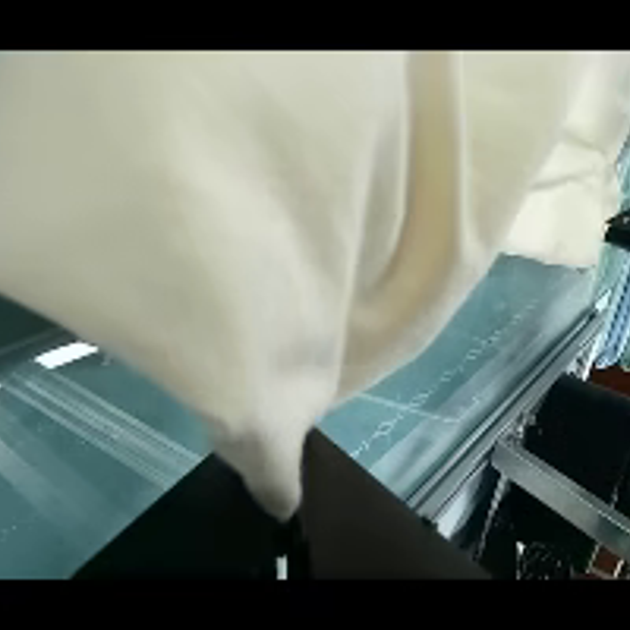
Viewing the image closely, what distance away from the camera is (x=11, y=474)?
0.521ft

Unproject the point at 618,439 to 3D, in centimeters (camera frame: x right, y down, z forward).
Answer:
(22.0, 9.0, 55.3)

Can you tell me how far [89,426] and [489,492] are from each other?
17.00 inches

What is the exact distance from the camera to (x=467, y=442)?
18.39 inches

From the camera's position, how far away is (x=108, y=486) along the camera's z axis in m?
0.188

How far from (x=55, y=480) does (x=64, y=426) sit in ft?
0.045

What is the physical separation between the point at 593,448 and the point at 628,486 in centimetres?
3.5

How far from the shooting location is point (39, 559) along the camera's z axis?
0.175 m

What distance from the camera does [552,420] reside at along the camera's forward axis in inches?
22.78

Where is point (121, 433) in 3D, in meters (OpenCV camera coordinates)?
(-0.048, 0.029, 0.184)

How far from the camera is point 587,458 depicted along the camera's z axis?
0.550 metres

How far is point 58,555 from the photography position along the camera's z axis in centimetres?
18.0

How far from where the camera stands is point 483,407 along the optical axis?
47.7 cm

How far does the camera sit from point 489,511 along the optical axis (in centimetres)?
56.4

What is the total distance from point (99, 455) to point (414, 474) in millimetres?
251

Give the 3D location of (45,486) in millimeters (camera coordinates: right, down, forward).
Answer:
(-61, 39, 169)

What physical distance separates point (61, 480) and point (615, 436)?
47.4cm
